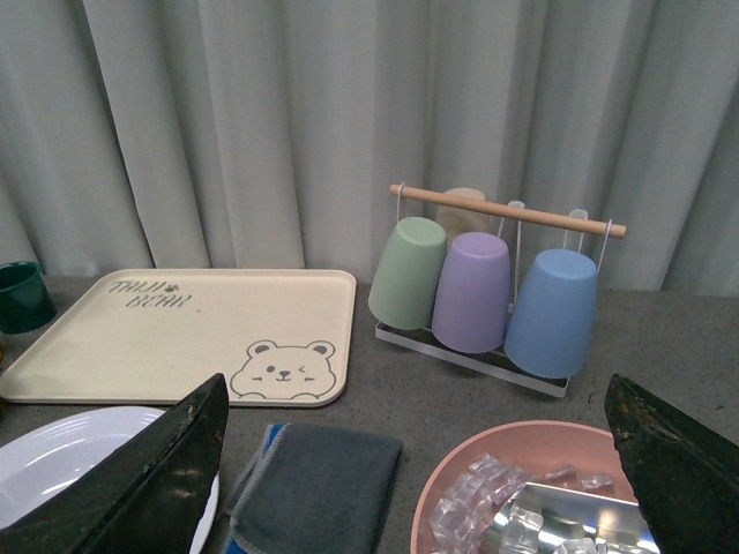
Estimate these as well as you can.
Depth difference? point (45, 207) vs. point (470, 64).
1. 532 mm 2. 253 mm 3. 121 mm
3.
Can you tell how far point (283, 332) is from the camera?
1. 1201 mm 2. 276 mm 3. 576 mm
3.
Which one is less deep in the scene, point (155, 219) or point (254, 368)?
1. point (155, 219) 2. point (254, 368)
2.
